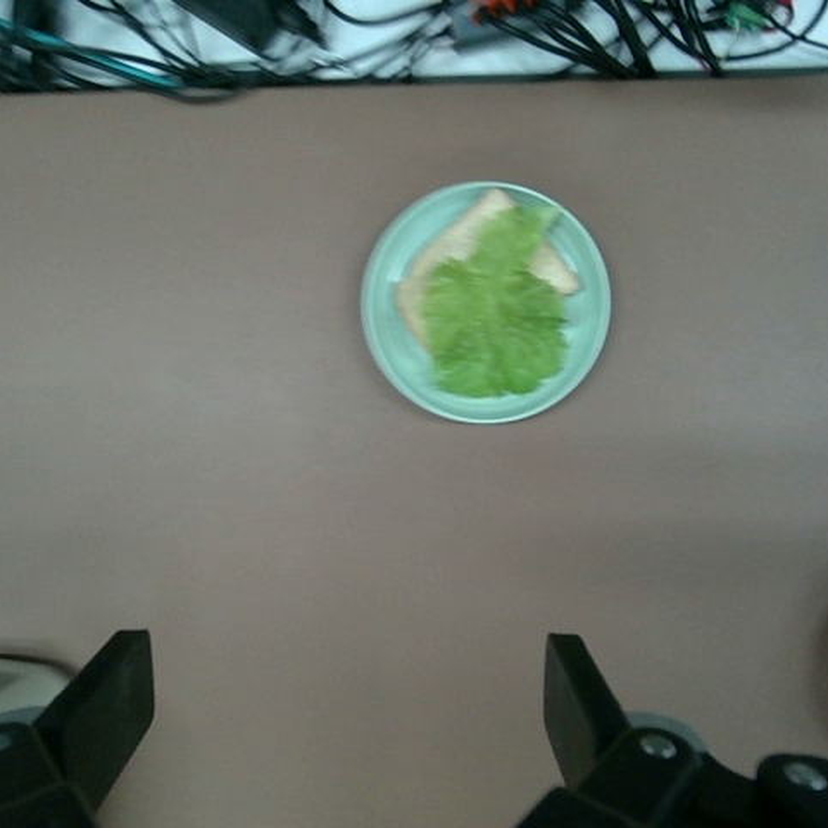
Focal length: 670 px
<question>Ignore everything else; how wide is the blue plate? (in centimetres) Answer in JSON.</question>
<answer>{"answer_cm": 20.3}</answer>
